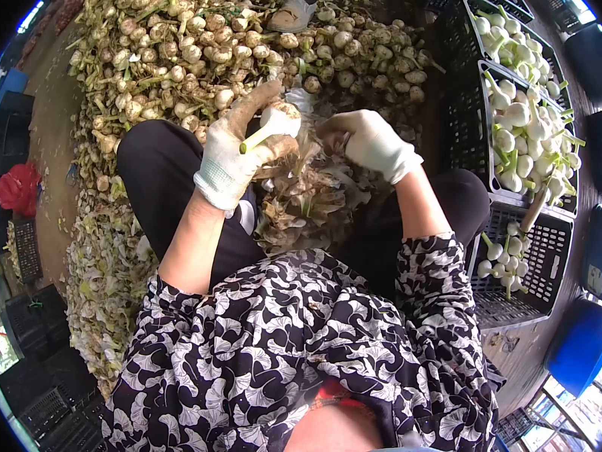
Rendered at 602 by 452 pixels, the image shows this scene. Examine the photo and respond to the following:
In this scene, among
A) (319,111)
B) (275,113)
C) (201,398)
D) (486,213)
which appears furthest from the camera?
(319,111)

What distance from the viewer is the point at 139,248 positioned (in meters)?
0.605

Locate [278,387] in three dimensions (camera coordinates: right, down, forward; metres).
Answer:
(-0.019, 0.127, 0.152)

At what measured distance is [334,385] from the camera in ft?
0.496

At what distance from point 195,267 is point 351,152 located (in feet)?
0.788

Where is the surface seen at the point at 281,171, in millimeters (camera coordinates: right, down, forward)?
(-49, -137, 572)

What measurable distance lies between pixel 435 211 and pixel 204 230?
0.280 metres

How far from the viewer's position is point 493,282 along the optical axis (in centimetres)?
51.8

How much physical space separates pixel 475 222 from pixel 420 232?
0.120 meters

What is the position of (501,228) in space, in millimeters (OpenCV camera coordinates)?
(598, 1, 503)

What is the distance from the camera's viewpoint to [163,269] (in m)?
0.252

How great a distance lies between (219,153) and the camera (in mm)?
210

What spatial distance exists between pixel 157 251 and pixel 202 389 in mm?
250

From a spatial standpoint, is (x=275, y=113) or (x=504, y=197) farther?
(x=504, y=197)

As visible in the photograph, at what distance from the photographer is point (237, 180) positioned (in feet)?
0.723

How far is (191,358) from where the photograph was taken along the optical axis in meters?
0.158

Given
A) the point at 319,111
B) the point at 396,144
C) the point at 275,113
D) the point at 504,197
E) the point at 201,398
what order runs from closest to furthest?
the point at 201,398 < the point at 275,113 < the point at 396,144 < the point at 504,197 < the point at 319,111

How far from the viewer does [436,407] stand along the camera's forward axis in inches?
5.04

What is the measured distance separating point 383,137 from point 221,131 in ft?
0.594

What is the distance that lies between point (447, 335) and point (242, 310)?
22.5cm

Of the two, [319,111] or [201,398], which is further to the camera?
[319,111]

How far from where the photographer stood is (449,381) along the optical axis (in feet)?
0.485

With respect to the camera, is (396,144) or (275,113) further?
(396,144)
